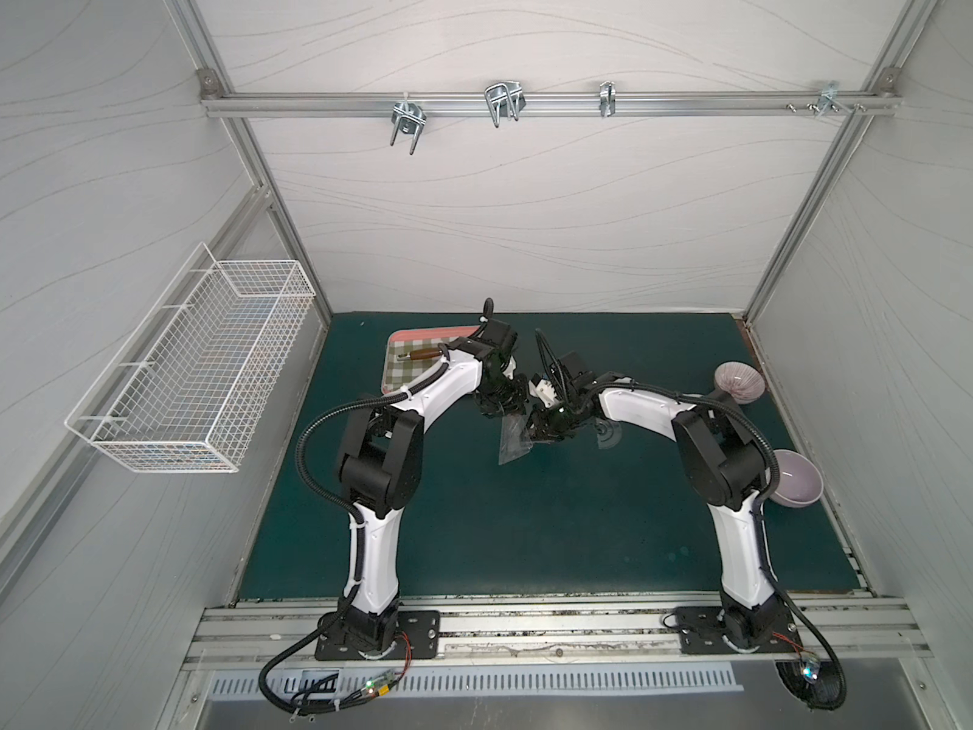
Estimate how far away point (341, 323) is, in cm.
122.1
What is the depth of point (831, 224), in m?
0.964
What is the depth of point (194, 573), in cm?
75.1
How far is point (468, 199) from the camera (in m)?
0.996
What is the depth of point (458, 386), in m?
0.656
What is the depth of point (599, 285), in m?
1.226
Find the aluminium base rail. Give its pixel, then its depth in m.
(253, 636), 0.759 m
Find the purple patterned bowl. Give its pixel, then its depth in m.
(744, 384), 1.065 m
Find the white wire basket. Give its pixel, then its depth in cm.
(187, 387), 69.3 cm
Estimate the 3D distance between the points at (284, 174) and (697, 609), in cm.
116.8
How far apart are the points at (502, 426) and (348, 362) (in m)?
0.437
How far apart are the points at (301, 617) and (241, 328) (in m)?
0.516
